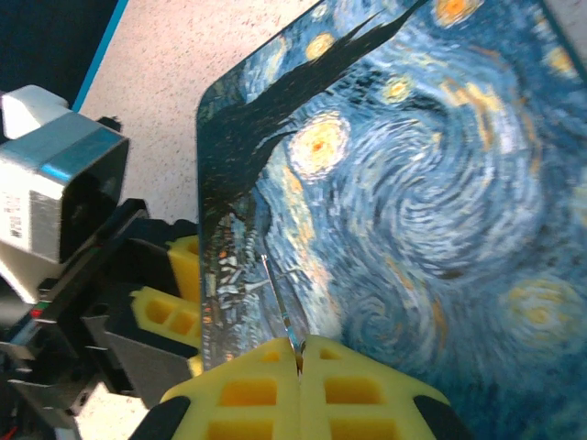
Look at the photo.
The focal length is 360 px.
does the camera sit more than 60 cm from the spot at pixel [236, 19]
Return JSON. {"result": false}
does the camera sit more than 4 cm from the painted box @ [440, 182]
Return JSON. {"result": true}
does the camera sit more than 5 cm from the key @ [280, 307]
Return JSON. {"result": true}
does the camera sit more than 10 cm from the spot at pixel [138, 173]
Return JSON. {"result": true}
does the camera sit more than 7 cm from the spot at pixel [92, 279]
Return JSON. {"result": true}
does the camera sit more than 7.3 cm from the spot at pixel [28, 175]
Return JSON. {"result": true}
